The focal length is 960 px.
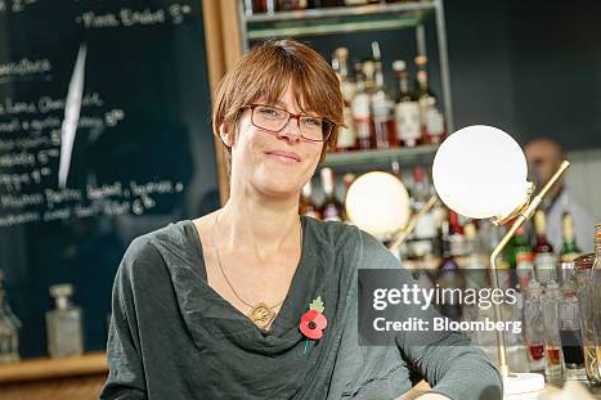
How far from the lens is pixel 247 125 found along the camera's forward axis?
1.80 metres

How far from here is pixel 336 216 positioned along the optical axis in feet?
11.2

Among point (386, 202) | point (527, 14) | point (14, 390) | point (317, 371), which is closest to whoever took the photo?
point (317, 371)

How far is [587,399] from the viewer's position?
0.87m

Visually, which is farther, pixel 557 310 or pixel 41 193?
pixel 41 193

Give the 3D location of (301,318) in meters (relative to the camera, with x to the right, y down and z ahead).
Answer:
(0.00, 0.21, 1.73)

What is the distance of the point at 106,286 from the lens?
3.35m

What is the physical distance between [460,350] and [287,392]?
1.01ft

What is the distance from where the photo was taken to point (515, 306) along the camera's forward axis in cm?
191

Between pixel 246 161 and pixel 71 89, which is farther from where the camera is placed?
pixel 71 89

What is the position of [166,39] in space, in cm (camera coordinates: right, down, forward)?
(-48, -58, 343)

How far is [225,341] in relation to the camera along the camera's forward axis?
1.68 meters

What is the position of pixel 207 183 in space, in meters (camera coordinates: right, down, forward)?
(-0.33, -0.06, 3.41)

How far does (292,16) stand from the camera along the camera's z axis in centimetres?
337

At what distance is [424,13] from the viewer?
11.5 ft

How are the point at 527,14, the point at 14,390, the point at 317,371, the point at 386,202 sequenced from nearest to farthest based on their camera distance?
the point at 317,371
the point at 386,202
the point at 14,390
the point at 527,14

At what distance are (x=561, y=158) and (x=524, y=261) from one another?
5.59ft

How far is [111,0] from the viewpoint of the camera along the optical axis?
11.2 ft

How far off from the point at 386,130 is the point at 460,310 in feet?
3.57

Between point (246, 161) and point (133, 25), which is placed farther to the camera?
point (133, 25)

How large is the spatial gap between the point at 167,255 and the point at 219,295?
0.41ft

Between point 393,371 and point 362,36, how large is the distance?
2252 millimetres

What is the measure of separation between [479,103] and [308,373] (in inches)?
101
